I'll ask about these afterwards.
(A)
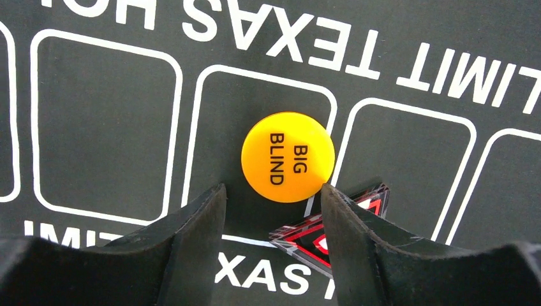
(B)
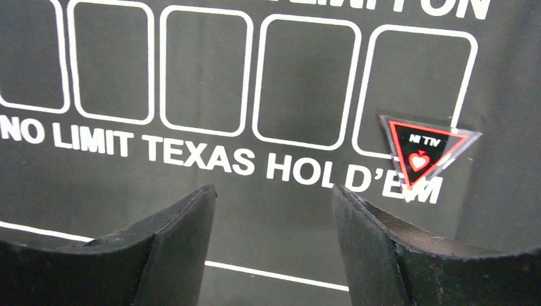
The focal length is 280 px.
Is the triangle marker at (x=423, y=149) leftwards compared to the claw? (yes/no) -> No
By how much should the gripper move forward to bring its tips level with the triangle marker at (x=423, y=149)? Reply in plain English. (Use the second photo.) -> 6.4 cm from the fingertips.
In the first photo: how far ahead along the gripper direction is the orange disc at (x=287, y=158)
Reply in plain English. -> That'd be 1.2 cm.
